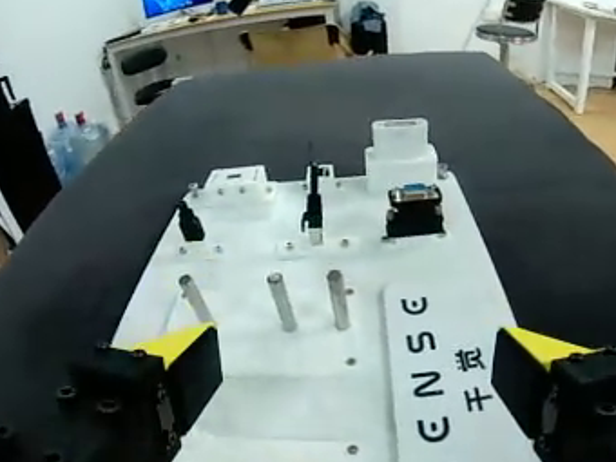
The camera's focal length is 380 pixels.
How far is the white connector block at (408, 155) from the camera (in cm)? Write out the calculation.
Real size ≈ 5.7 cm
Edges: (367, 158), (436, 154)
Apparent size = √((436 − 367)² + (158 − 154)²) = 69 px
Depth = focal length × real size / apparent size = 380 × 5.7 / 69 = 31.4 cm
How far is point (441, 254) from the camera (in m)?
0.253
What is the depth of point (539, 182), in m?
0.324
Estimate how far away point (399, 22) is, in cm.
281.2
